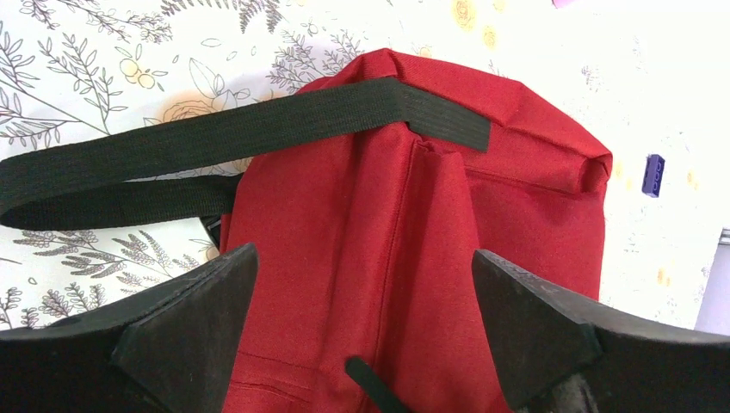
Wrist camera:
measured depth of the black strap located at (x=215, y=145):
18.4 cm
depth of the red fabric located at (x=430, y=224):
19.7 cm
point-to-point distance the black strap located at (x=215, y=145)–the surface at (x=162, y=249):
8.3 cm
d(the surface at (x=302, y=163), the red fabric located at (x=430, y=224)):
7.8 cm
